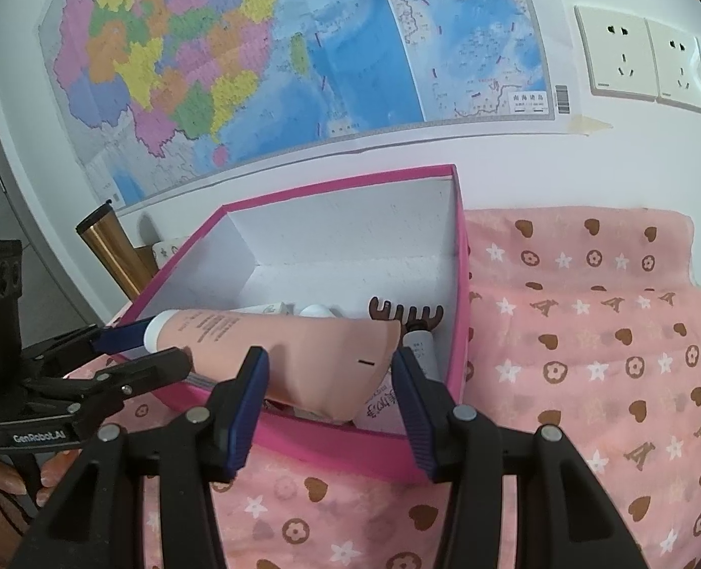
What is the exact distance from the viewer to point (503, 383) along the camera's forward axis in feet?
0.68

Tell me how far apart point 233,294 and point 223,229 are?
0.285 feet

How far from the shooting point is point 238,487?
198 millimetres

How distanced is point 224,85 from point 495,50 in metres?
0.30

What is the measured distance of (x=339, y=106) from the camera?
284 mm

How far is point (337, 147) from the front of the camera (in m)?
0.32

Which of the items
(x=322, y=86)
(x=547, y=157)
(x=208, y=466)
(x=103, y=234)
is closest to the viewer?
(x=208, y=466)

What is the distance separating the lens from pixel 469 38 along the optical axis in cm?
19.5

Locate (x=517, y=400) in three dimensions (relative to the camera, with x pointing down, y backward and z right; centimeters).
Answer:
(8.5, -19.4, 12.4)

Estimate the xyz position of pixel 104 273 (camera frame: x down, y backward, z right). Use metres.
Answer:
(-0.034, -0.896, -0.916)

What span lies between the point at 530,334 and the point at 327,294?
0.713 feet

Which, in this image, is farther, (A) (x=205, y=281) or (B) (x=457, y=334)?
(A) (x=205, y=281)

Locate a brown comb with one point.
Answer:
(398, 316)

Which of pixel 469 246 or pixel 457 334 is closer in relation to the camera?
pixel 457 334

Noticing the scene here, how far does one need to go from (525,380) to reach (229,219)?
37.9 centimetres

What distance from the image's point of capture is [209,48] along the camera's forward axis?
266 millimetres

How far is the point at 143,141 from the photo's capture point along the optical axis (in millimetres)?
400

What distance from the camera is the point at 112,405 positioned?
0.10m
